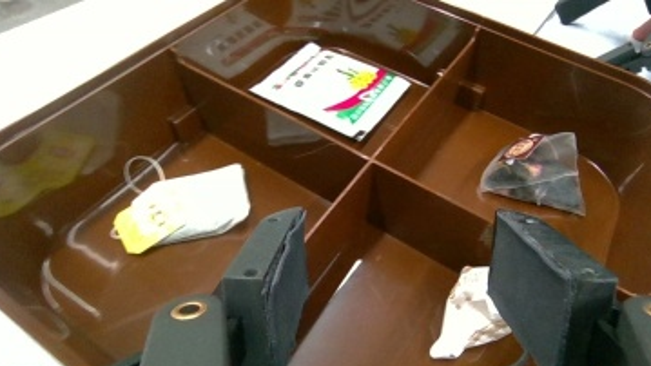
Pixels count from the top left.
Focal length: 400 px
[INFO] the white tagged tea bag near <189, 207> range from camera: 20.2 cm
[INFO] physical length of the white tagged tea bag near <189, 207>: 6.7 cm
